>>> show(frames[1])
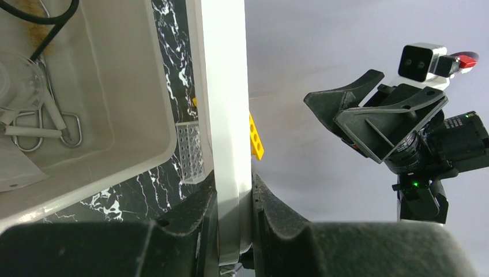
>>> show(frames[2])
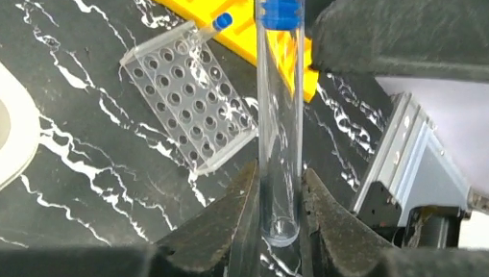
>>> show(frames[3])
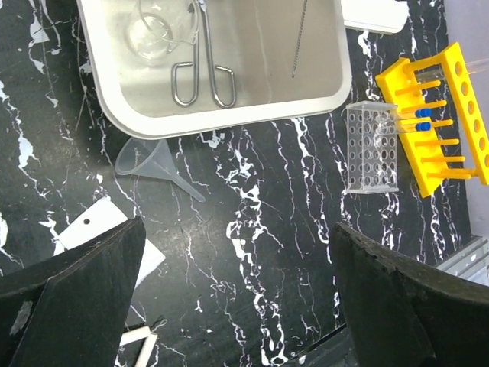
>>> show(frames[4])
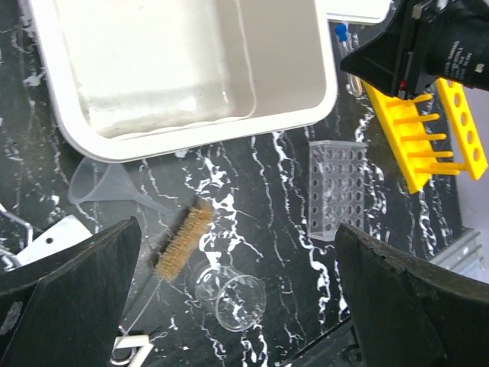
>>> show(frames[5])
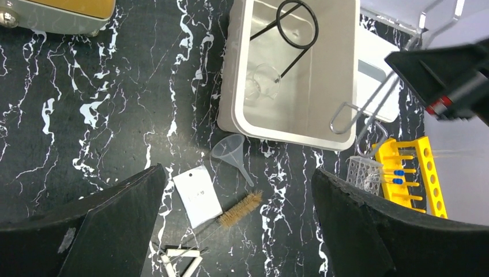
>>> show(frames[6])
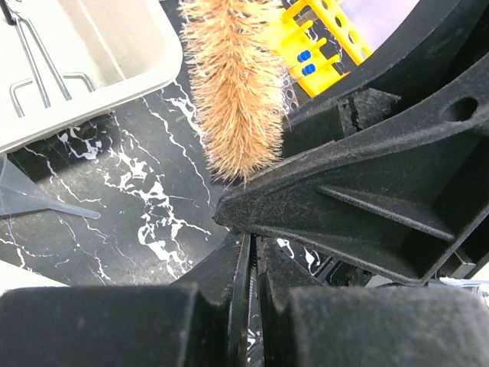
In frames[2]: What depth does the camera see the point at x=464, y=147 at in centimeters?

Around 70.6 cm.

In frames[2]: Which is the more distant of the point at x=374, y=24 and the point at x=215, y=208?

It's the point at x=215, y=208.

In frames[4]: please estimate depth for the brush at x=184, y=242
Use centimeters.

35.1 cm, roughly.

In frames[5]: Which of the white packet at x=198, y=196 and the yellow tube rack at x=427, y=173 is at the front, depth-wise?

The white packet is nearer.

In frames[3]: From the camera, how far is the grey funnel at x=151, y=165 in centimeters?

35.4 cm, roughly.

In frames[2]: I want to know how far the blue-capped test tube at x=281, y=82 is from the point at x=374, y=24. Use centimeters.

It's about 3.3 cm.

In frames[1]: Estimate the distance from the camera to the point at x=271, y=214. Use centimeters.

I'd say 7.8 cm.

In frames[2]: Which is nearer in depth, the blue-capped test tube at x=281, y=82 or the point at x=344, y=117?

The blue-capped test tube at x=281, y=82 is in front.

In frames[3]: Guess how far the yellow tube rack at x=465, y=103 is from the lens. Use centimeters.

49.4 cm or so.

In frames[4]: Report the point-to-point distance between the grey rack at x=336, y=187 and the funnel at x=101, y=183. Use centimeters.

My estimate is 32.1 cm.

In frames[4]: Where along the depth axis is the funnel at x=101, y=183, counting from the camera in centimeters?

Approximately 30.8 cm.

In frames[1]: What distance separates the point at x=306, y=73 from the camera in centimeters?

70.6 cm from the camera.

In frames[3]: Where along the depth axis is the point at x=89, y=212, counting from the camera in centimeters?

Approximately 32.1 cm.

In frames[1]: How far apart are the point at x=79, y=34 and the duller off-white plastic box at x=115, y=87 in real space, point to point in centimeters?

Straight line: 8.4 cm.

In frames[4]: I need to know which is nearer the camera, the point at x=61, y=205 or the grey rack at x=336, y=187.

The point at x=61, y=205 is in front.

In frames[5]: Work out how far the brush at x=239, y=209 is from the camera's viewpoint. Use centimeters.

The brush at x=239, y=209 sits about 44.8 cm away.

